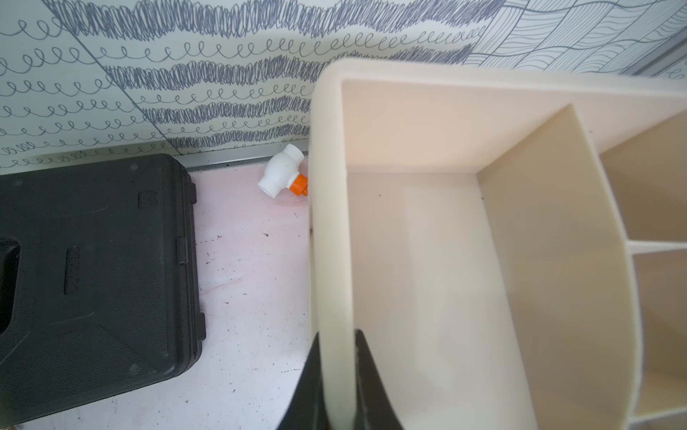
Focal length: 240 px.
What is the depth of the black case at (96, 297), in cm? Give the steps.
Actual size ≈ 22.4 cm
Edges: (87, 164), (103, 397)
Size in pixels = sqrt((103 - 87)^2 + (397 - 164)^2) = 234 px
Distance = focal length * actual size / size in pixels = 240 * 22.4 / 234 = 23.0 cm
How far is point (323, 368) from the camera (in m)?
0.067
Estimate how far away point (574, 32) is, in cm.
32.6
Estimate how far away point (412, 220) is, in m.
0.162
